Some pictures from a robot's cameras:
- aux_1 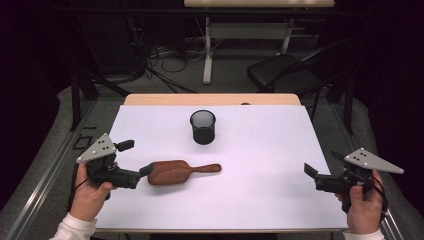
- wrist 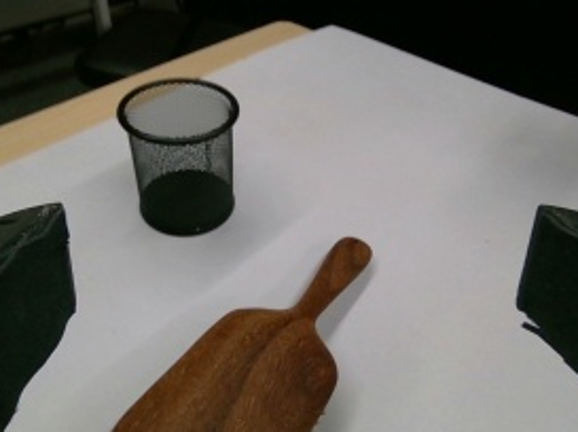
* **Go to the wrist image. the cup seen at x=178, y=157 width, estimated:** 2.9 inches.
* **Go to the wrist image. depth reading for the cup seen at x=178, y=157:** 12.9 inches.
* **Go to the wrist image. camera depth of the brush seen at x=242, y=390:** 9.6 inches.
